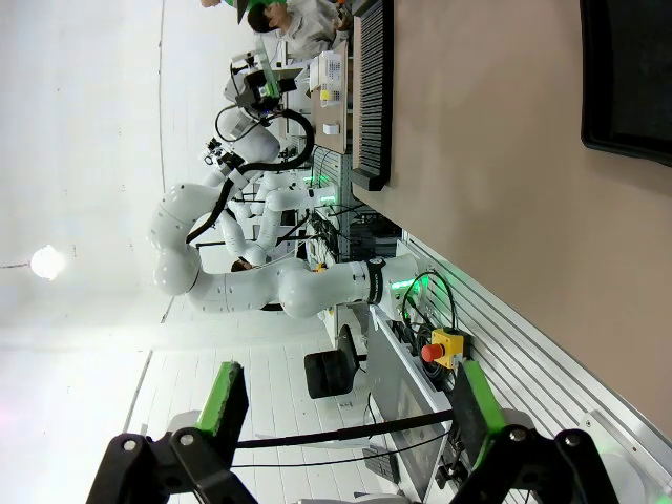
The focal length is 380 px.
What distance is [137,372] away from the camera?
3571 mm

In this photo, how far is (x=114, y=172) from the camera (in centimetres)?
449.6

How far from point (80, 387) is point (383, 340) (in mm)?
3570

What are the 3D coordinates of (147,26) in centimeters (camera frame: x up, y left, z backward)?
(306.0, 249.4, -383.3)

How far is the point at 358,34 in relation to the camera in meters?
0.91

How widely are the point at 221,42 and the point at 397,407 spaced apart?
4833mm

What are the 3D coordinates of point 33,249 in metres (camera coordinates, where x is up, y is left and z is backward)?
(0.167, 4.706, -4.481)

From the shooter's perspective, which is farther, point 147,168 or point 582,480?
point 147,168

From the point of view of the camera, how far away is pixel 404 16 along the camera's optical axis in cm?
64.9

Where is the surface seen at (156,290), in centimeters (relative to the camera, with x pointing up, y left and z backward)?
(-46.5, 279.1, -537.4)

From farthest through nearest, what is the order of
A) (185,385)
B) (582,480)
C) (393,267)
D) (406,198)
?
(185,385) > (393,267) > (406,198) > (582,480)

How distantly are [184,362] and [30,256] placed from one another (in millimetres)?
3371

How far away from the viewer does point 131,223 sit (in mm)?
4847

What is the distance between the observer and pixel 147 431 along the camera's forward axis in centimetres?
281.1

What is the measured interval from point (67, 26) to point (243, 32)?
2.57m

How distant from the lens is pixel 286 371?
3906 mm

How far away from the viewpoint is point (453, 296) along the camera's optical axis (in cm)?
87.8

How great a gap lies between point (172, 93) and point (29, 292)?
3953 mm

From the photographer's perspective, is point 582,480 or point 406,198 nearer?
point 582,480

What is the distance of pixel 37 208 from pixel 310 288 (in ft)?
18.24

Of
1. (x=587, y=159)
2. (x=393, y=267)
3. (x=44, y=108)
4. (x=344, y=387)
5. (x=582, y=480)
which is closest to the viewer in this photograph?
(x=582, y=480)

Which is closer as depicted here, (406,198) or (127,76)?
(406,198)

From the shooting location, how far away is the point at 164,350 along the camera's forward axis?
4021mm
